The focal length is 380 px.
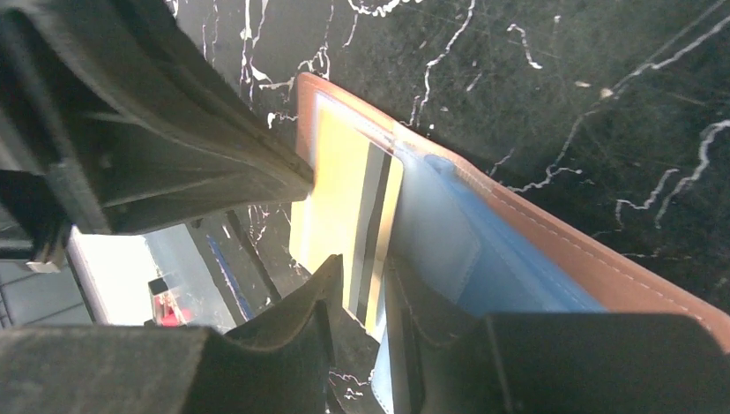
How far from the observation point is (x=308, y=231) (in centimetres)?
20.2

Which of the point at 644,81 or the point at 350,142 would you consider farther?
the point at 350,142

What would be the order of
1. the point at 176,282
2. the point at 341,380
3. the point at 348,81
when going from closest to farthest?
the point at 348,81, the point at 341,380, the point at 176,282

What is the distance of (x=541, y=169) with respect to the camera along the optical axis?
3.89 inches

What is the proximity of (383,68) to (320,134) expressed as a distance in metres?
0.05

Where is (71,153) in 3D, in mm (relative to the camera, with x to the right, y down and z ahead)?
(-78, -14, 101)

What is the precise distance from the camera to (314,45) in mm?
156

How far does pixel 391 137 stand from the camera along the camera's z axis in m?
0.14

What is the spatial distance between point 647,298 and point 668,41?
0.06m

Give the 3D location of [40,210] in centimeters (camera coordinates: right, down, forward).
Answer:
(-10.5, 0.1, 12.3)

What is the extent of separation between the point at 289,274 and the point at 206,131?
5.81 inches

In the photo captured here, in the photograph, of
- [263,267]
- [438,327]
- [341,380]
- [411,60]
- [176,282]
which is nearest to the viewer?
[438,327]

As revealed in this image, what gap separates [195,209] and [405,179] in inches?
3.44

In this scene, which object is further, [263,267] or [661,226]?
[263,267]

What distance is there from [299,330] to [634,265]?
0.08 metres

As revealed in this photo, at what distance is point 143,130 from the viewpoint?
11.9 centimetres

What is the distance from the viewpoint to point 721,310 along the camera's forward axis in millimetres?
78

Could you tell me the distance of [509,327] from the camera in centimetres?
3.5

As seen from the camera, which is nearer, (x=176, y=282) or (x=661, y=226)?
(x=661, y=226)

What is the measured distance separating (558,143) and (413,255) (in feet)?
0.21

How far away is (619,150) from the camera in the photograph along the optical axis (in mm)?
84

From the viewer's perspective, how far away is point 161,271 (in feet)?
2.32

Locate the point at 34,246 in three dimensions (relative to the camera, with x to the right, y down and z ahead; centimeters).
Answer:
(-10.5, 1.3, 12.1)
